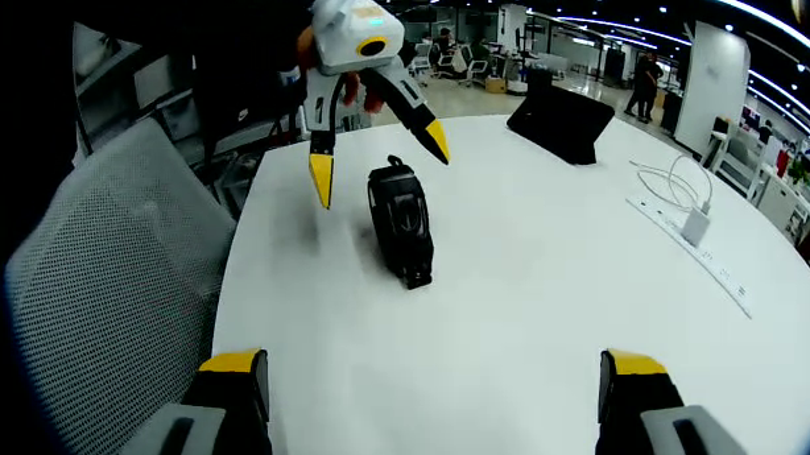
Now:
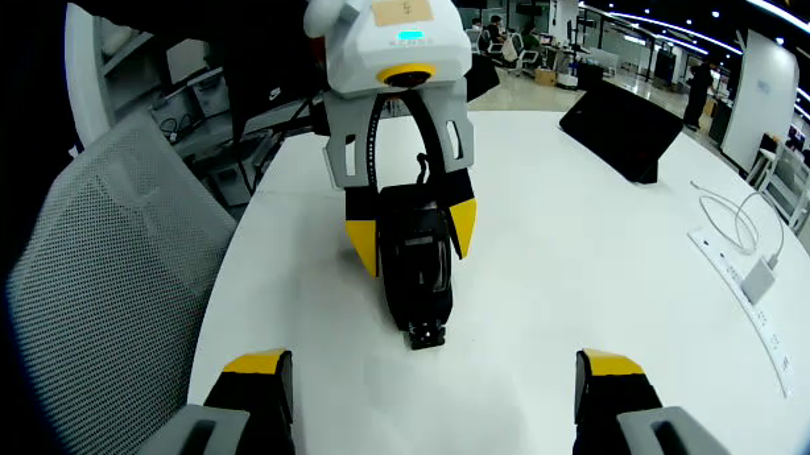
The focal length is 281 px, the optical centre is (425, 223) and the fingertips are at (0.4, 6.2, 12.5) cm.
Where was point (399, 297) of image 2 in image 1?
[394, 244]
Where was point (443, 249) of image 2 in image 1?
[422, 204]
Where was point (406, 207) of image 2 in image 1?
[390, 178]
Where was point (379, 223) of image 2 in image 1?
[371, 192]
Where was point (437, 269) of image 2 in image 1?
[419, 219]
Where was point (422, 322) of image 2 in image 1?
[412, 266]
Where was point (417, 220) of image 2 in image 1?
[399, 184]
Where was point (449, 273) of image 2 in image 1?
[427, 225]
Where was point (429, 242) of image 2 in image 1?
[411, 197]
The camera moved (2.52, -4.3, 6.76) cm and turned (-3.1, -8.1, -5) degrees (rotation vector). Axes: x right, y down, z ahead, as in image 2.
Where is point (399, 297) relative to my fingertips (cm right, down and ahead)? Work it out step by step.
Same point in image 1: (394, 244)
Lens distortion: small
Corrected for the turn = (394, 244) rotated by (3.1, 8.1, 5) degrees = (433, 228)
Shift in y = 228 - 297 = -69 px
Pixels from centre = 228 - 223 = 5 px
Depth = (focal length · move down - pixels from centre · move ahead) / shift = (281 · (-4.3) - 5 · 6.76) / (-69) = (-1208.3 - 33.8) / (-69) = -1242.1 / (-69) = 18.0 cm
Right of the camera ≈ -1.7 cm
Down from the camera ≈ 4.9 cm
From the fingertips = (right, down, depth) - fingertips = (-1.7, 4.9, 18.0) - (0.4, 6.2, 12.5) = (-2.1, -1.3, 5.5) cm
Between the fingers? no
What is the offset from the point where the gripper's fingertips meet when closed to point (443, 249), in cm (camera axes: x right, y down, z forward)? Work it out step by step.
Same point in image 1: (422, 204)
Lens distortion: small
Corrected for the turn = (422, 204) rotated by (3.1, 8.1, 5) degrees = (464, 190)
Shift in y = 190 - 249 = -59 px
Pixels from centre = 190 - 223 = -33 px
Depth = (focal length · move down - pixels from centre · move ahead) / shift = (281 · (-4.3) - (-33) · 6.76) / (-59) = (-1208.3 - (-223.08)) / (-59) = -985.22 / (-59) = 16.7 cm
Right of the camera = (x - centre x) · depth / focal length = (443 - 425) · 16.7 / 281 = 1.1 cm
Down from the camera = (y - centre y) · depth / focal length = (249 - 223) · 16.7 / 281 = 1.5 cm
From the fingertips = (right, down, depth) - fingertips = (1.1, 1.5, 16.7) - (0.4, 6.2, 12.5) = (0.7, -4.7, 4.2) cm
Between the fingers? no
